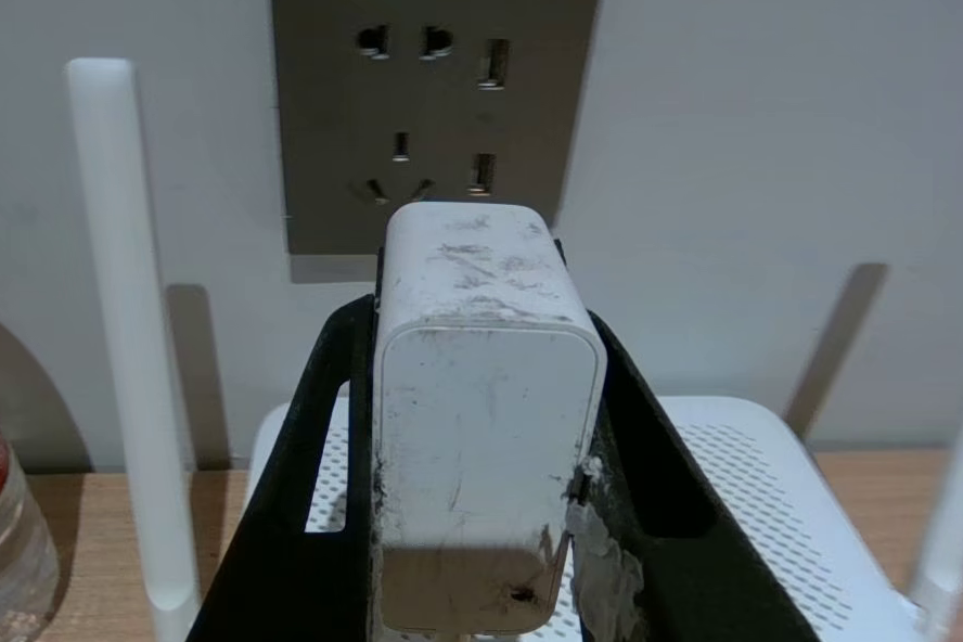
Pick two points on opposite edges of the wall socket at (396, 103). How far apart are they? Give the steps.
Actual size ≈ 8.7 cm
Edge pixels: (278, 103), (577, 103)
Apparent size = 577 − 278 = 299 px
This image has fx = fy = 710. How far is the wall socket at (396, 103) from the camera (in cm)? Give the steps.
Distance from the camera = focal length × actual size / apparent size = 710 × 8.7 / 299 = 20.7 cm
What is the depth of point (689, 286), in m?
0.26
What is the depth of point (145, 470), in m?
0.19
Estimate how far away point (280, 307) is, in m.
0.25
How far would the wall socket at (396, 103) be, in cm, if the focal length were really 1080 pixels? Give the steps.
Distance from the camera = focal length × actual size / apparent size = 1080 × 8.7 / 299 = 31.4 cm
